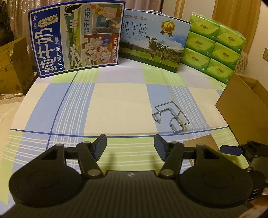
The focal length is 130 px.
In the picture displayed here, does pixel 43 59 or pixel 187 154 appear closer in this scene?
pixel 187 154

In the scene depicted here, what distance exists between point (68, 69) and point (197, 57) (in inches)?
20.11

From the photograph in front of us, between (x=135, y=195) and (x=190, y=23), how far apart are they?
0.437 metres

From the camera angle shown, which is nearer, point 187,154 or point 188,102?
point 187,154

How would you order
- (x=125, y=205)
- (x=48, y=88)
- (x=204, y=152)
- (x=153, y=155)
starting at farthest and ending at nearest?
1. (x=48, y=88)
2. (x=153, y=155)
3. (x=204, y=152)
4. (x=125, y=205)

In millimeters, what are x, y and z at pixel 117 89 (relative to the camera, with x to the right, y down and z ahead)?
(-35, -44, 324)

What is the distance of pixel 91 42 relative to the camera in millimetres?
322

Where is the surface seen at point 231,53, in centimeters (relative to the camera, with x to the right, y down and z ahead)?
(42.1, -22.0, 35.9)

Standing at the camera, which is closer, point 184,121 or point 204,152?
point 204,152

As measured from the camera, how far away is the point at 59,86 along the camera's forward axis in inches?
12.04

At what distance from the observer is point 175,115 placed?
28.4 centimetres

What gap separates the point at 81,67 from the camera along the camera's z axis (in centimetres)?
36.9

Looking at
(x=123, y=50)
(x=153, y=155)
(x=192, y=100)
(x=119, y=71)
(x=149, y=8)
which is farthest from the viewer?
(x=149, y=8)

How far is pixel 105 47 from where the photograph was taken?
35.6cm

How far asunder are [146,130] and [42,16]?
38.5cm

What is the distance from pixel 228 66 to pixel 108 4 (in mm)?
518

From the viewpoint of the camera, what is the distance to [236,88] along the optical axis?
0.242m

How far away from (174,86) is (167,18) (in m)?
0.226

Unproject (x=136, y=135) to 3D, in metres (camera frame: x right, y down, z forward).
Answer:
(0.012, 0.056, 0.235)

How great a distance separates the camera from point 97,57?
1.214ft

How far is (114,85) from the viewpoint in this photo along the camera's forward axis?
13.20 inches

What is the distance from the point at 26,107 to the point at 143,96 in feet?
1.017

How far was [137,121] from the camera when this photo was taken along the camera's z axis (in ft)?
0.849
